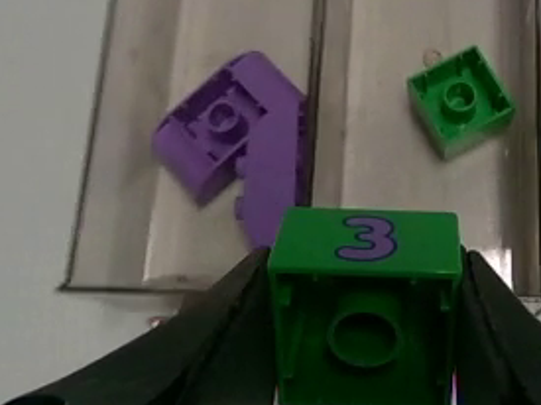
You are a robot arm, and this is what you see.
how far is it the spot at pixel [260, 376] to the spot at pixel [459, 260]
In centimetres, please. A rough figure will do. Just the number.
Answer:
4
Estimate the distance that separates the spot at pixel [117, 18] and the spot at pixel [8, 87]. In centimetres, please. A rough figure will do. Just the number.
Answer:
9
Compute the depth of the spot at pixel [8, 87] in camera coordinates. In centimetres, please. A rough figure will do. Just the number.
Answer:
37
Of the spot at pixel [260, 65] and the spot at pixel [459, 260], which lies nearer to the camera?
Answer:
spot at pixel [459, 260]
